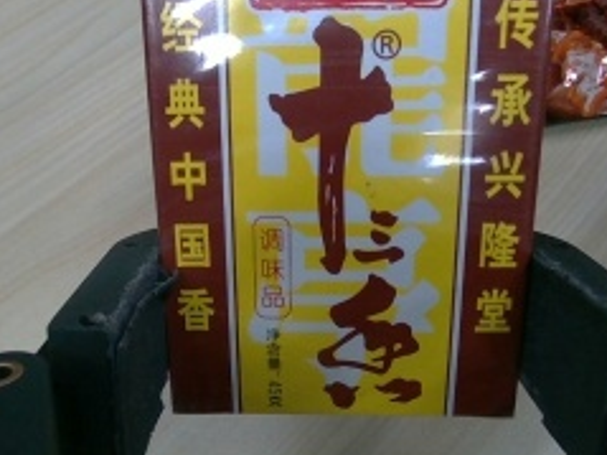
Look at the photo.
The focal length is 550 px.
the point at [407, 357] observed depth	0.085 m.
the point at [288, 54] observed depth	0.078 m.
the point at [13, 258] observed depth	0.197 m.
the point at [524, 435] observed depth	0.150 m.
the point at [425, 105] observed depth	0.080 m.
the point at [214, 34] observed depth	0.078 m.
